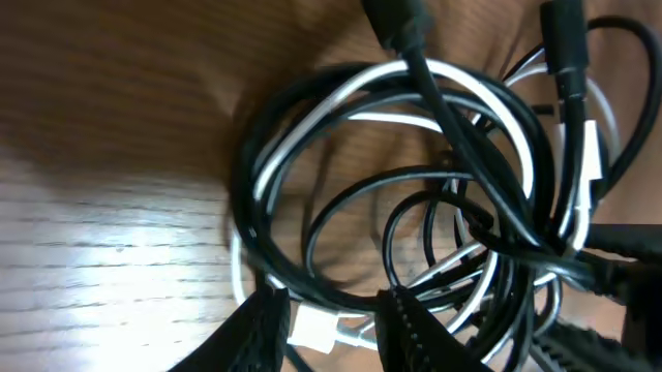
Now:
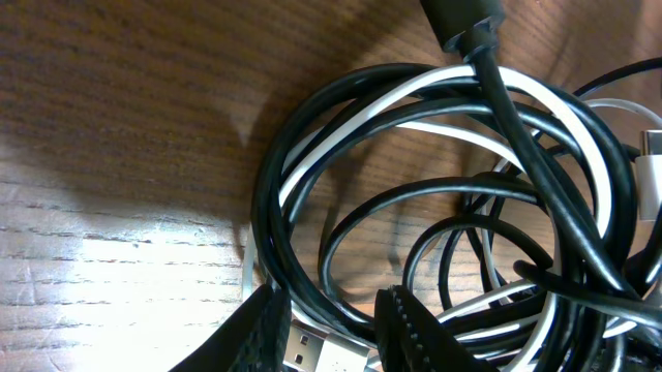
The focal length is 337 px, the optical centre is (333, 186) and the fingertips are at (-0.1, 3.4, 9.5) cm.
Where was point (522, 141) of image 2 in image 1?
[447, 124]
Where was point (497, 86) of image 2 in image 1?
[425, 78]
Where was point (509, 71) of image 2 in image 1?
[436, 63]
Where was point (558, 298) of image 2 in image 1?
[497, 254]
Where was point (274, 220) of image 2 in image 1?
[253, 219]
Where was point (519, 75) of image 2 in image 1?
[445, 65]
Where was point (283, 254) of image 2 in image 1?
[266, 247]
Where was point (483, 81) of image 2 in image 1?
[414, 74]
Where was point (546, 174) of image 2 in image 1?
[469, 152]
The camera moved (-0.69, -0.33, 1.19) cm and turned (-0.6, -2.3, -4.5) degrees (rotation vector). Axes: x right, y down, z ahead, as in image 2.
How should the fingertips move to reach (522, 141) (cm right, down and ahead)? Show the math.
Same point in image 1: (447, 124)
Lens distortion: small
Without the rotation = (447, 124) rotated by (0.6, 2.3, 4.5) degrees = (467, 129)
Disparity in x = 467 - 522 = -55 px
Pixels from centre = 467 - 333 = 134 px
Depth = (focal length * move right - pixels from centre * move ahead) / disparity = (337 * (-0.69) - 134 * 1.19) / (-55) = (-232.53 - 159.46) / (-55) = -391.99 / (-55) = 7.1 cm
Right of the camera = (x - centre x) * depth / focal length = (522 - 333) * 7.1 / 337 = 4.0 cm
Down from the camera = (y - centre y) * depth / focal length = (141 - 186) * 7.1 / 337 = -0.9 cm
Offset = (right, down, depth) - fingertips = (4.0, -0.9, 7.1) - (-0.1, 3.4, 9.5) = (4.1, -4.3, -2.4) cm
Would the fingertips close on that exact spot? no
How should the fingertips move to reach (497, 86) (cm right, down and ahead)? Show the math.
Same point in image 1: (425, 78)
Lens distortion: small
Without the rotation = (425, 78) rotated by (0.6, 2.3, 4.5) degrees = (449, 81)
Disparity in x = 449 - 497 = -48 px
Pixels from centre = 449 - 333 = 116 px
Depth = (focal length * move right - pixels from centre * move ahead) / disparity = (337 * (-0.69) - 116 * 1.19) / (-48) = (-232.53 - 138.04) / (-48) = -370.57 / (-48) = 7.7 cm
Right of the camera = (x - centre x) * depth / focal length = (497 - 333) * 7.7 / 337 = 3.7 cm
Down from the camera = (y - centre y) * depth / focal length = (86 - 186) * 7.7 / 337 = -2.3 cm
Offset = (right, down, depth) - fingertips = (3.7, -2.3, 7.7) - (-0.1, 3.4, 9.5) = (3.8, -5.7, -1.8) cm
Would the fingertips close on that exact spot? no
